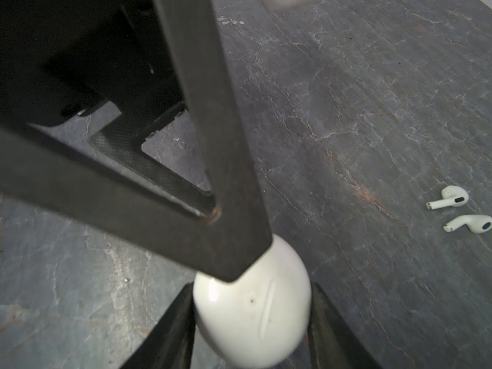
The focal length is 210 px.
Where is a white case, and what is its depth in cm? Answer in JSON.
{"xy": [251, 307], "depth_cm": 7.7}
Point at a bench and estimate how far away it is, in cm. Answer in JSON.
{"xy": [398, 95], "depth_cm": 23.2}
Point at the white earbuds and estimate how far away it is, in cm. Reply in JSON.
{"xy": [452, 196], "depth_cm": 16.8}
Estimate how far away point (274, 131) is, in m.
0.201
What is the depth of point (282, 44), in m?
0.262
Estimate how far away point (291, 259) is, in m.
0.085
